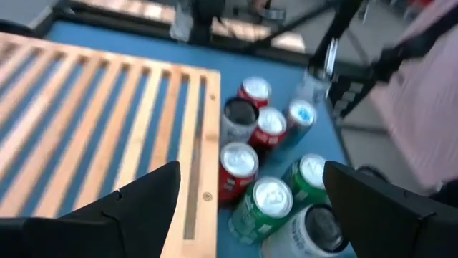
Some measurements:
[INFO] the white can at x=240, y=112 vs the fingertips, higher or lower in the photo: Higher.
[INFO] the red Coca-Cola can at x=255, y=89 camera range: 0.42 metres.
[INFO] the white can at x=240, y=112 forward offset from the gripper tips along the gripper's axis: 0.23 metres.
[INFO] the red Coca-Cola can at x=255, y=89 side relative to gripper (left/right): Right.
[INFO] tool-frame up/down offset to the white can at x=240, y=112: 0.03 metres down.
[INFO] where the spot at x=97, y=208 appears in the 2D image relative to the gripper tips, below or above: Below.
